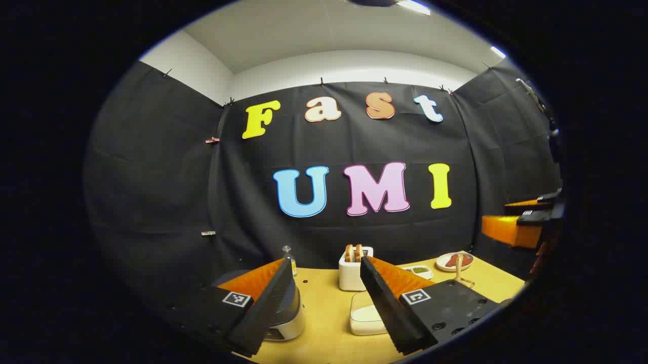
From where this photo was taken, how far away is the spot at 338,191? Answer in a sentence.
Seen from the camera, the spot at 338,191 lies at a depth of 89.6 cm.

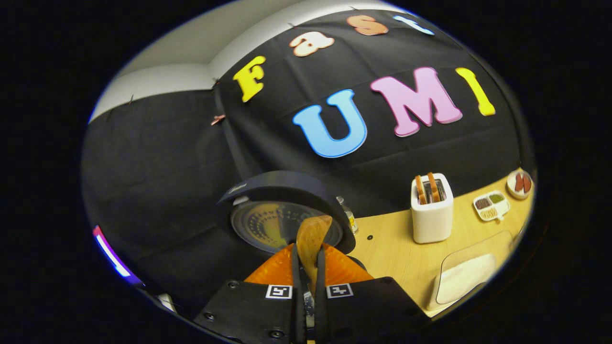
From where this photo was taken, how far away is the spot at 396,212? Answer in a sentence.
Seen from the camera, the spot at 396,212 lies at a depth of 56.9 cm.

